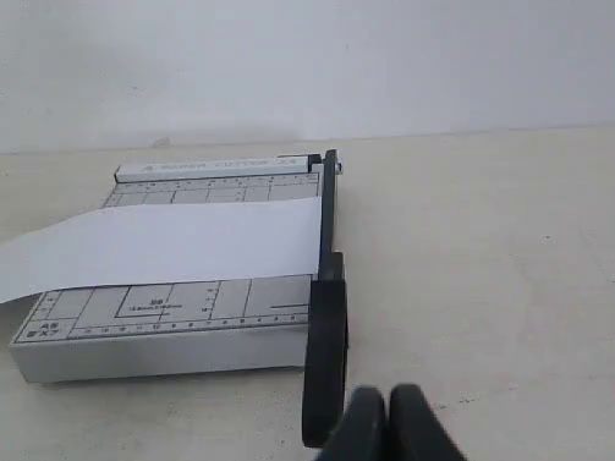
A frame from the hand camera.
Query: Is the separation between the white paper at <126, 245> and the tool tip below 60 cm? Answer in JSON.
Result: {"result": true}
